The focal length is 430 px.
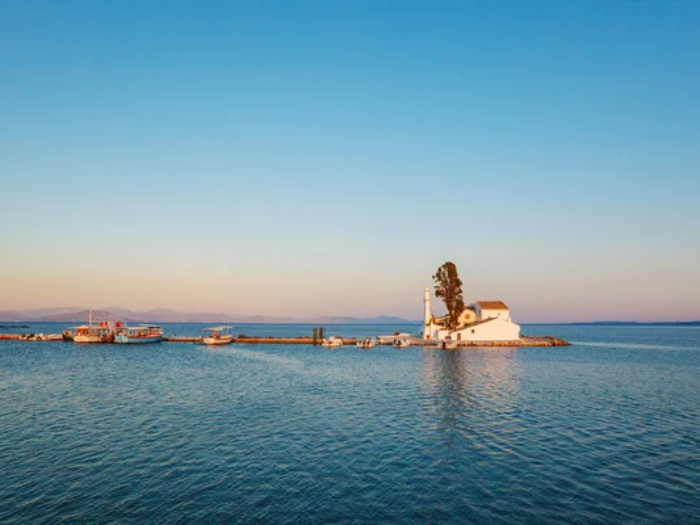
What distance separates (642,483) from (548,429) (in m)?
11.3

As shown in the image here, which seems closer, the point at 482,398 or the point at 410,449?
the point at 410,449

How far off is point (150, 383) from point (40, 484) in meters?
34.2

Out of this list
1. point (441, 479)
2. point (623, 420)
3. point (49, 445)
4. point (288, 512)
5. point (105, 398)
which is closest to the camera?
point (288, 512)

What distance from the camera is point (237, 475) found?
2554 cm

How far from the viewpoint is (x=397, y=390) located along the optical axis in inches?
2125

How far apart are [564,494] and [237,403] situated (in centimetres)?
3241

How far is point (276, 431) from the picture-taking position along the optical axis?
34954mm

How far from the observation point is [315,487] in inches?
949

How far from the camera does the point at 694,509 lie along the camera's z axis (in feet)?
71.8

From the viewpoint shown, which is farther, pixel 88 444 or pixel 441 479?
pixel 88 444

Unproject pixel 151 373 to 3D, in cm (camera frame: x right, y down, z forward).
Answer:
(-3136, 1777, 6643)

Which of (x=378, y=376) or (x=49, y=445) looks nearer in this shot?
(x=49, y=445)

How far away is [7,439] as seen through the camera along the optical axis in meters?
31.6

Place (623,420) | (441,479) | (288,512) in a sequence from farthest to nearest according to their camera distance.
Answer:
(623,420), (441,479), (288,512)

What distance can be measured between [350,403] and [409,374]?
78.5 feet

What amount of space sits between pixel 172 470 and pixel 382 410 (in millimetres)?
22301

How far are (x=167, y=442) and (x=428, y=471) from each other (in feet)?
62.9

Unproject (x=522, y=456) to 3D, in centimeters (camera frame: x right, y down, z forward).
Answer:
(1183, 1345, 2964)

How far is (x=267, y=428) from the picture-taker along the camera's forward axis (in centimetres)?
3568

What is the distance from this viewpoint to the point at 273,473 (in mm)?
26038

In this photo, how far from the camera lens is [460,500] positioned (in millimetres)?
22807

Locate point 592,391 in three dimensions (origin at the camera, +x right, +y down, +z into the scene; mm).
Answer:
(30590, 16512, 54536)
